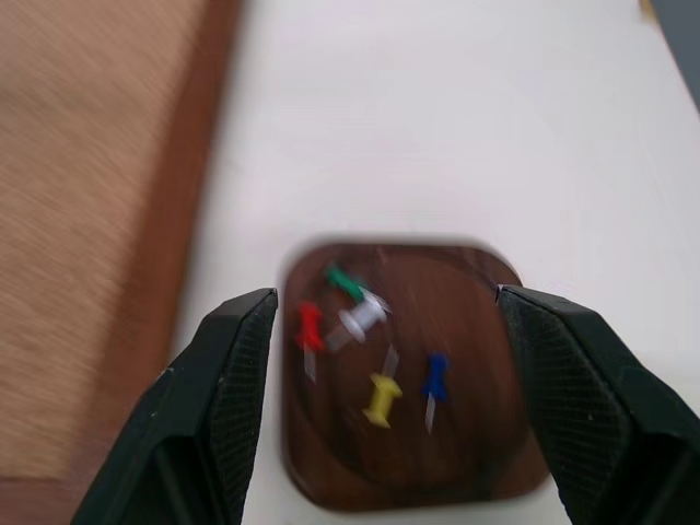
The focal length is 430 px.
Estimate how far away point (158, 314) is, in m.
0.130
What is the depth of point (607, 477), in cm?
6.2
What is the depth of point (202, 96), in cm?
17.5
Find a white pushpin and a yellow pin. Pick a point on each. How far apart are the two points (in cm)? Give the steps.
White pushpin: pixel (373, 308), depth: about 14.8 cm
Yellow pin: pixel (387, 388), depth: about 13.6 cm
Offset in the image plane: about 2.4 cm
Depth offset = 14.8 - 13.6 = 1.2 cm
Distance = sqrt(offset in the image plane^2 + depth offset^2) = sqrt(2.4^2 + 1.2^2) = 2.7 cm
